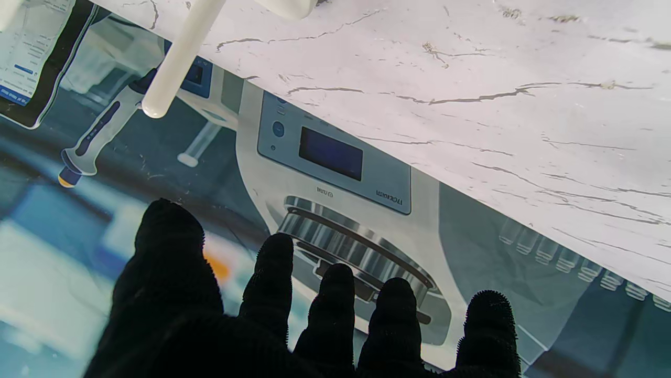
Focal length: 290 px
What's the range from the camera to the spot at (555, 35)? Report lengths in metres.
Depth: 0.109 m.
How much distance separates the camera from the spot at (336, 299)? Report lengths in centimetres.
13.8 cm.
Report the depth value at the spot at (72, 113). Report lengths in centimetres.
Somewhere near 53.0 cm.
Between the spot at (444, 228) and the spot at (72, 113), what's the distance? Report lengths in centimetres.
I get 73.0 cm.
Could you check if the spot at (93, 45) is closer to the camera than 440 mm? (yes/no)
No.
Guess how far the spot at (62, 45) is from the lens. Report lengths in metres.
I'd say 0.557 m.
